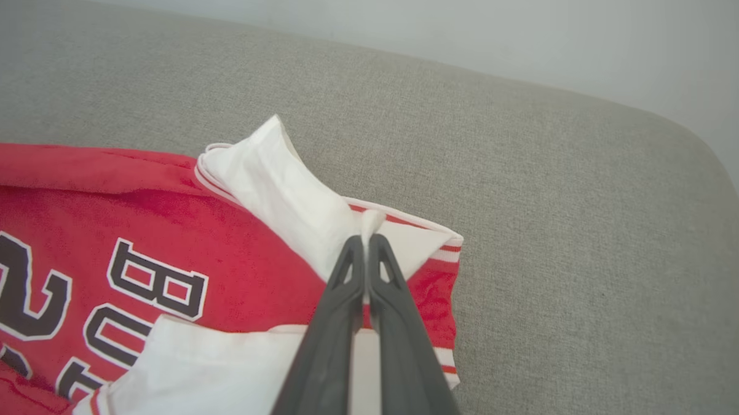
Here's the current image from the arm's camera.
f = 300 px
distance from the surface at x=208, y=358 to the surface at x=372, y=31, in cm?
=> 47.3 centimeters.
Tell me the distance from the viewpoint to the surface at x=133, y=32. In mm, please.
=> 322 millimeters.
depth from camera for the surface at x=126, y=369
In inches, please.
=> 5.8 inches.
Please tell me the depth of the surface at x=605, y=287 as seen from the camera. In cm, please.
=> 18.7 centimeters.
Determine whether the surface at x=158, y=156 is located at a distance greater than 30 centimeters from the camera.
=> No.
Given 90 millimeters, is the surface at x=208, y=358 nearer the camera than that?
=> No.
